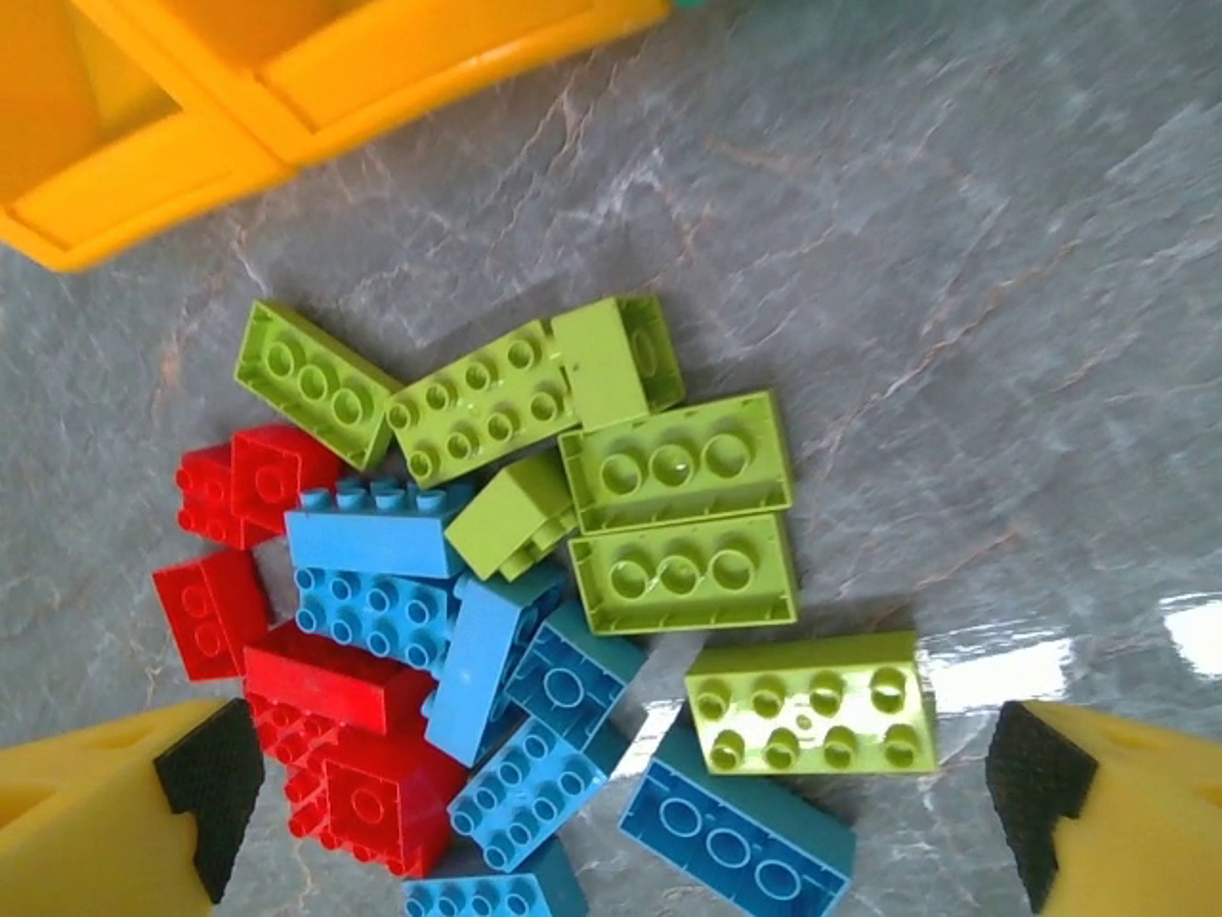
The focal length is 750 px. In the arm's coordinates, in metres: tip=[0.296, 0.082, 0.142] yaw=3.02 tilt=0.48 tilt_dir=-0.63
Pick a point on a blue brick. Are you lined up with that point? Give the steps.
Blue brick: pixel (575, 673)
Spot straight below the gripper: (813, 483)
Error right in the picture ≈ -0.062 m
Error up in the picture ≈ -0.059 m
Picture right, in the arm's axes = (cos(yaw), sin(yaw)) = (cos(3.02), sin(3.02)) = (-0.993, 0.121)
Picture up, in the arm's axes = (-sin(yaw), cos(yaw)) = (-0.121, -0.993)
Move = error right × picture right + error up × picture up = -0.062 × (-0.993, 0.121) + (-0.059) × (-0.121, -0.993) = (0.069, 0.051) m
New position = tip + move = (0.296, 0.082) + (0.069, 0.051) = (0.365, 0.133) m
Distance to move = √(0.069² + 0.051²) = 0.086 m
Lined up (within 0.02 m)? 0.086 ≥ 0.02, so no
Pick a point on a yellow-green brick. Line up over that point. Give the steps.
Yellow-green brick: pixel (833, 705)
Spot straight below the gripper: (813, 483)
Error right in the picture ≈ 0.012 m
Error up in the picture ≈ -0.055 m
Picture right, in the arm's axes = (cos(yaw), sin(yaw)) = (cos(3.02), sin(3.02)) = (-0.993, 0.121)
Picture up, in the arm's axes = (-sin(yaw), cos(yaw)) = (-0.121, -0.993)
Move = error right × picture right + error up × picture up = 0.012 × (-0.993, 0.121) + (-0.055) × (-0.121, -0.993) = (-0.005, 0.056) m
New position = tip + move = (0.296, 0.082) + (-0.005, 0.056) = (0.291, 0.138) m
Distance to move = √((-0.005)² + 0.056²) = 0.056 m
Lined up before moving (within 0.02 m)? 0.056 ≥ 0.02, so no
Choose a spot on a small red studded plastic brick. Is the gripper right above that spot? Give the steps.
Small red studded plastic brick: pixel (214, 600)
Spot straight below the gripper: (813, 483)
Error right in the picture ≈ -0.217 m
Error up in the picture ≈ -0.063 m
Picture right, in the arm's axes = (cos(yaw), sin(yaw)) = (cos(3.02), sin(3.02)) = (-0.993, 0.121)
Picture up, in the arm's axes = (-sin(yaw), cos(yaw)) = (-0.121, -0.993)
Move = error right × picture right + error up × picture up = -0.217 × (-0.993, 0.121) + (-0.063) × (-0.121, -0.993) = (0.223, 0.036) m
New position = tip + move = (0.296, 0.082) + (0.223, 0.036) = (0.519, 0.118) m
Distance to move = √(0.223² + 0.036²) = 0.226 m
Lined up (within 0.02 m)? 0.226 ≥ 0.02, so no
